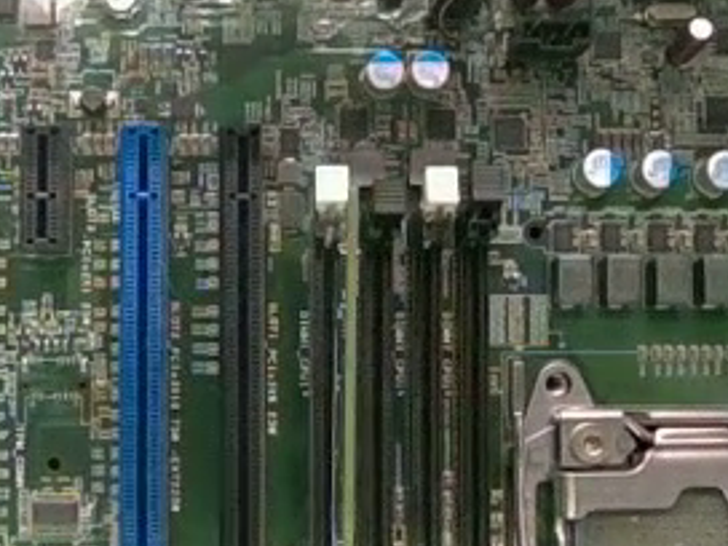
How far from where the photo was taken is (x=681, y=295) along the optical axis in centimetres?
22.9

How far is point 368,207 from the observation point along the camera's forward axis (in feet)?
0.731

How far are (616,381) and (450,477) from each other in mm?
42

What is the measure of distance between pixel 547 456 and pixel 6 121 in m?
0.136

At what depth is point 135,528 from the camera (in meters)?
0.209

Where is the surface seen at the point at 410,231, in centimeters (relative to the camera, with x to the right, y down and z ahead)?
(1.0, -0.9, 22.6)

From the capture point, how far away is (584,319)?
231 mm

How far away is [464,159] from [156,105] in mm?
67

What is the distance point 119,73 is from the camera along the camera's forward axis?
0.747ft

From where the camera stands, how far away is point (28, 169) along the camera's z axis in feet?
0.715

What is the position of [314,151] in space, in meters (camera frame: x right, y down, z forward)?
(-0.011, -0.026, 0.230)

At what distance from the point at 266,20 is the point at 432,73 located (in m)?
0.038

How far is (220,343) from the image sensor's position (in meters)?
0.222

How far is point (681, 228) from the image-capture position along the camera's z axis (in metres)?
0.235

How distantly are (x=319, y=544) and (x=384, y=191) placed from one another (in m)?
0.075

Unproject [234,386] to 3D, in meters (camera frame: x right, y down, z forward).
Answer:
(-0.027, 0.024, 0.219)

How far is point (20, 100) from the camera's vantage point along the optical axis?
8.87 inches

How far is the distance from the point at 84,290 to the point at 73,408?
2.5cm
